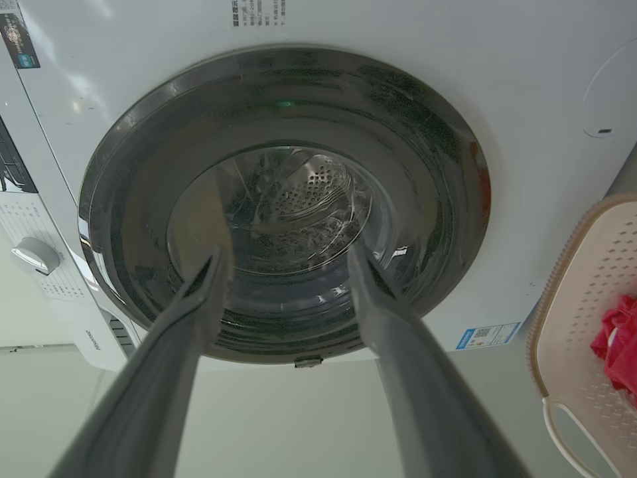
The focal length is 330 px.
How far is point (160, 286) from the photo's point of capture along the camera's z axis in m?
0.42

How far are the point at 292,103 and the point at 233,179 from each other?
134 mm

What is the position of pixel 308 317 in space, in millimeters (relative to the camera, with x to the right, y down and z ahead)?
(-18, 131, 552)

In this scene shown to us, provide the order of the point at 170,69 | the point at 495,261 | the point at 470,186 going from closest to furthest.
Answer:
the point at 170,69
the point at 470,186
the point at 495,261

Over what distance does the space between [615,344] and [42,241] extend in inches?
29.90

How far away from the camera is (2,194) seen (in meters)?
0.37

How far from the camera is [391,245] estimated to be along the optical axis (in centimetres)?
45.9

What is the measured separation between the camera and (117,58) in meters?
0.28

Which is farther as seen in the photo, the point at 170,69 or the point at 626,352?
the point at 626,352

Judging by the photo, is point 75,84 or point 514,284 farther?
point 514,284

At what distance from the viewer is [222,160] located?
0.33 m

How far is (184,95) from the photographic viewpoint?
28.0cm

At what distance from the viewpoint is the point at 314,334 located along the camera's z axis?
0.55 meters

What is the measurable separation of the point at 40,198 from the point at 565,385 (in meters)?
0.74

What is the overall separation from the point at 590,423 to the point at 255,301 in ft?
1.59

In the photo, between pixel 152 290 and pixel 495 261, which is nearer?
pixel 152 290

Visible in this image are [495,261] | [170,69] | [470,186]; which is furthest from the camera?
[495,261]

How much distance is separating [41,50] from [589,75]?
0.57m

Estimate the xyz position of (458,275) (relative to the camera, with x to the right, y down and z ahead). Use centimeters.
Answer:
(18.9, 4.9, 47.0)

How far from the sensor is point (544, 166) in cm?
44.4

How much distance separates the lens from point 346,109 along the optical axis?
0.31 m

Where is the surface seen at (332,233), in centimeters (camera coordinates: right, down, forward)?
(2.0, -0.9, 50.8)

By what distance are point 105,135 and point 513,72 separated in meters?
0.42
